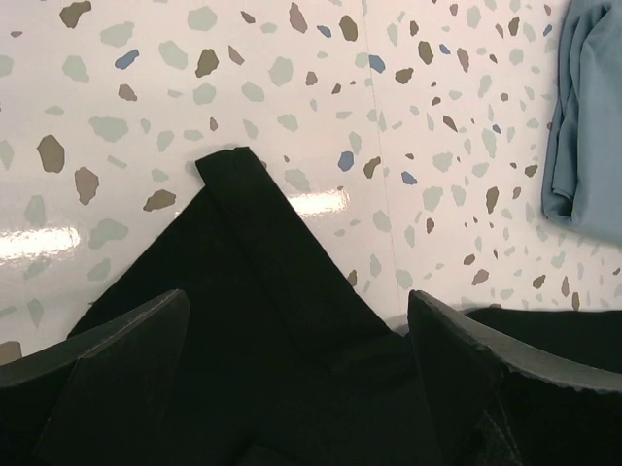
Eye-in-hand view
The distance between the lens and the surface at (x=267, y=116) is 26 centimetres.
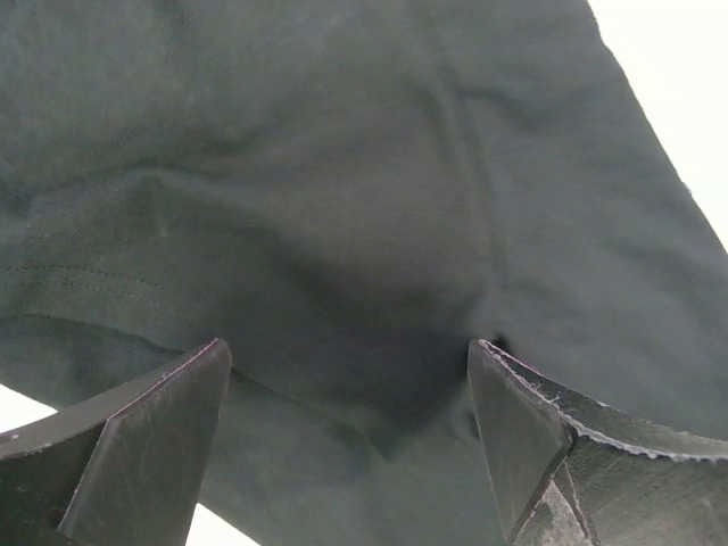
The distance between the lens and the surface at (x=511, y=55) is 15 centimetres.
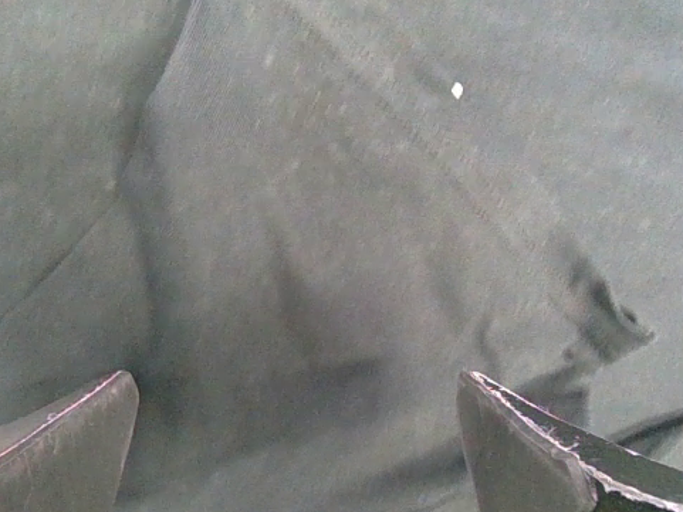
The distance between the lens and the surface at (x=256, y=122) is 15 centimetres.
